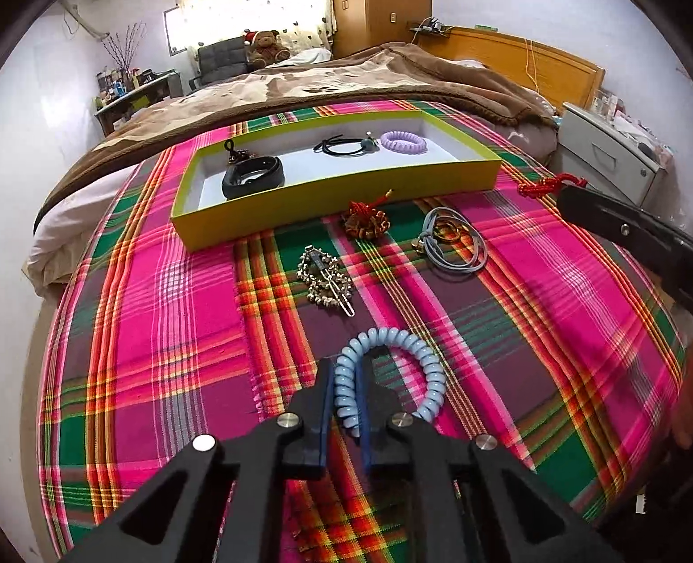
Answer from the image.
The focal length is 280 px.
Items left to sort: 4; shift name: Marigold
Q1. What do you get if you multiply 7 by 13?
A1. 91

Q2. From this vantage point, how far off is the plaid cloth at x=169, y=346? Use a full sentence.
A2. Seen from the camera, the plaid cloth at x=169, y=346 lies at a depth of 5.2 in.

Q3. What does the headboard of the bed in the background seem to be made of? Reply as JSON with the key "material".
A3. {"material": "wood"}

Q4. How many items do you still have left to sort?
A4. 4 items

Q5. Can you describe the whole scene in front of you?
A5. A table covered with a bright plaid cloth holds a shallow tray and several small accessories, such as coiled hair ties and beaded pieces. My dark gripper jaws are reaching in from the bottom of the view. Behind the table is a bedroom with a bed under a brown blanket, a desk, a chair and a teddy bear.

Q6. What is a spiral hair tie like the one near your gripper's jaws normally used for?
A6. It is used for holding hair back, such as in a ponytail.

